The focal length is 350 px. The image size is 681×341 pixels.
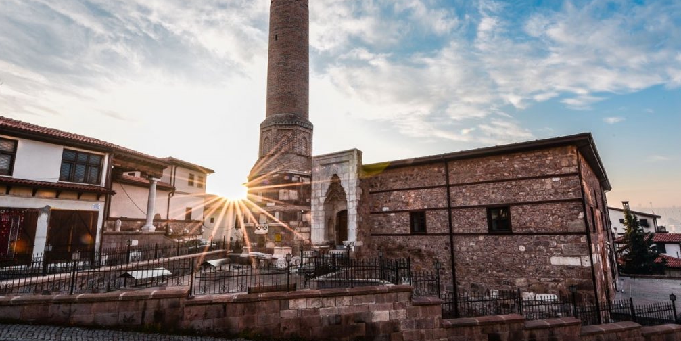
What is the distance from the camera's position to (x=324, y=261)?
14107 mm

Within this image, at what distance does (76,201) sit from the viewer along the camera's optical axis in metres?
15.7

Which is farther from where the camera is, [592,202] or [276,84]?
[276,84]

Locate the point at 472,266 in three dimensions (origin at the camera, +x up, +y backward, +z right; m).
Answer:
(-3.88, -14.02, 5.37)

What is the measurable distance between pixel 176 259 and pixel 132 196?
430 inches

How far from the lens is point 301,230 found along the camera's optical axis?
18973 millimetres

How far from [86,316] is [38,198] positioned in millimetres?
9380

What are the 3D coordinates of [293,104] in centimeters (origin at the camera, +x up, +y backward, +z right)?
(479, -2527, -335)

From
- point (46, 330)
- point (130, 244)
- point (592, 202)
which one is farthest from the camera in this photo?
point (130, 244)

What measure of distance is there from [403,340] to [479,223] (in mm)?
6721

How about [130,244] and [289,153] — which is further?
[289,153]

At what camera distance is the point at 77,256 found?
10375mm

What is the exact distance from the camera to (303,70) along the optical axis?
26063mm

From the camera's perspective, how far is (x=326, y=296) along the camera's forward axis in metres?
9.01

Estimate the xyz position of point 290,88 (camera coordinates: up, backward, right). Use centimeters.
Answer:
(593, -2530, -355)

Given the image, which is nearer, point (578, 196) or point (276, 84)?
point (578, 196)

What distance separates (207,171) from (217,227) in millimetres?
6348

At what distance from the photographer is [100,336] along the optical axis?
764 cm

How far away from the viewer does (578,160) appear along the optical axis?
12.2m

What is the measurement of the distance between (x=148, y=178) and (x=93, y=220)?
220 inches

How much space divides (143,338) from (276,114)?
19.2 m

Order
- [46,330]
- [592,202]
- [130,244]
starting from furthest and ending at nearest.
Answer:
[130,244], [592,202], [46,330]

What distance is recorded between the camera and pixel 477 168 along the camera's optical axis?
1424 cm
